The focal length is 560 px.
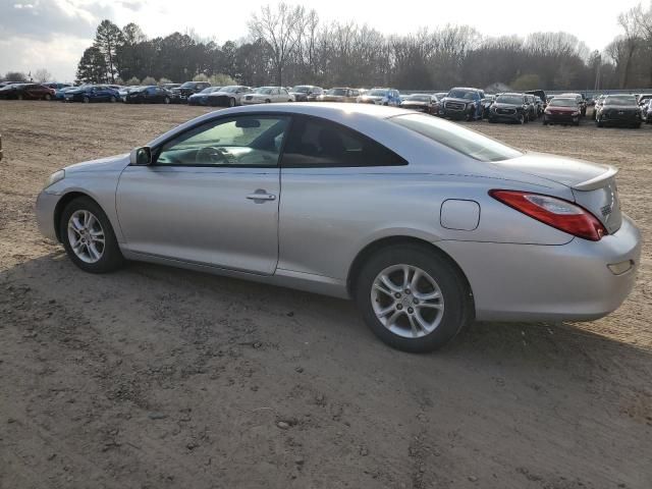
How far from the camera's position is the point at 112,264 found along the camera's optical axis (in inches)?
193

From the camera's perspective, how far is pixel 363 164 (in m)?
3.69

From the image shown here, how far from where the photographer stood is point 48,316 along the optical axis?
162 inches

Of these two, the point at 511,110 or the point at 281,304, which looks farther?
the point at 511,110

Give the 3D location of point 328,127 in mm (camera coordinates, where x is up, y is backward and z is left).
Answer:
(818, -3898, -18)

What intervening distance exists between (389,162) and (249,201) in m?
1.08

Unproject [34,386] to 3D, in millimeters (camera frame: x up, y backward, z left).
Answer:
(-817, -3197, 1679)

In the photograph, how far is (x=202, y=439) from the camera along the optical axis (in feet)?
9.03

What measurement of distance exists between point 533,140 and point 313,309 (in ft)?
58.5

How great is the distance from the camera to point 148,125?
2198cm

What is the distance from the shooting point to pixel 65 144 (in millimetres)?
15281

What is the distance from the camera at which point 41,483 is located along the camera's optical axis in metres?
2.46

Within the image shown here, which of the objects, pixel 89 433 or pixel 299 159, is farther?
pixel 299 159

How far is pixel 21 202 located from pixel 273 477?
6.88 m

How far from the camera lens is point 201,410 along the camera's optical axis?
118 inches

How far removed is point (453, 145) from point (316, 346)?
5.40 feet

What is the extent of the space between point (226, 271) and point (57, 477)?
2.01 meters

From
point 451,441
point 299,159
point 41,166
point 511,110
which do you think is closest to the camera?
point 451,441

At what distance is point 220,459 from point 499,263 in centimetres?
184

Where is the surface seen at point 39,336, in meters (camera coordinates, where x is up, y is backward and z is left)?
(-0.63, -3.80, 1.96)

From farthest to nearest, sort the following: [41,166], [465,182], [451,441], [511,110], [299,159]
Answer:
[511,110] > [41,166] > [299,159] > [465,182] > [451,441]

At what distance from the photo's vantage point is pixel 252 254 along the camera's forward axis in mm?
4102

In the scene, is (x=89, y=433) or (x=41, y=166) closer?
(x=89, y=433)
